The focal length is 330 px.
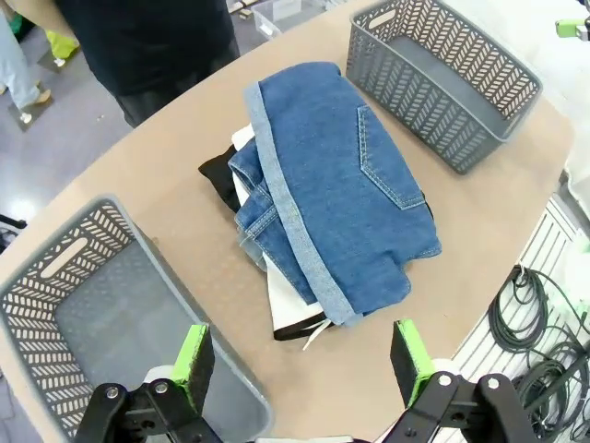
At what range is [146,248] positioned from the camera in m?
0.314

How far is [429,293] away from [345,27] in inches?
21.03

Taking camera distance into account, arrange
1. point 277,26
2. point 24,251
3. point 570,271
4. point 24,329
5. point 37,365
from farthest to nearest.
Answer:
point 277,26, point 570,271, point 24,251, point 24,329, point 37,365

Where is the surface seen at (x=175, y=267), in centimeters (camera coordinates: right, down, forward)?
(-16.1, 6.1, 43.5)

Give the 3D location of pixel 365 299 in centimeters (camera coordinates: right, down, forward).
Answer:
(7.6, 8.1, 33.9)

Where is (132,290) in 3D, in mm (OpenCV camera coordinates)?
(-221, 92, 415)

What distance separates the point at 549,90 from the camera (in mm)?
1280

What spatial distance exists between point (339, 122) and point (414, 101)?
199 millimetres

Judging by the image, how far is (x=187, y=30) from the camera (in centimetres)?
56.5

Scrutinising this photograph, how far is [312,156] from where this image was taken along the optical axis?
340mm

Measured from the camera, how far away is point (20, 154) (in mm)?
1455

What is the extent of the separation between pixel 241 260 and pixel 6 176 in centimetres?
188.9

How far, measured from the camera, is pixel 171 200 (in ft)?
1.527

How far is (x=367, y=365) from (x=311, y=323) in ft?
0.336

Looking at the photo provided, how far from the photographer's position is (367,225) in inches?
13.59

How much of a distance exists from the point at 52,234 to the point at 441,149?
562mm

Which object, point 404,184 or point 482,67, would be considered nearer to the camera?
point 404,184

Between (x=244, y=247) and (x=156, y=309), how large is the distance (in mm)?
148

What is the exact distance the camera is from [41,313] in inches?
14.32

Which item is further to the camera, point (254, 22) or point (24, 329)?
point (254, 22)

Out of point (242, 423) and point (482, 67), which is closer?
point (242, 423)

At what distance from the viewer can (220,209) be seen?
464 mm

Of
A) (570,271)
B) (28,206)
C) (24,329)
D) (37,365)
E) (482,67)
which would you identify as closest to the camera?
(37,365)
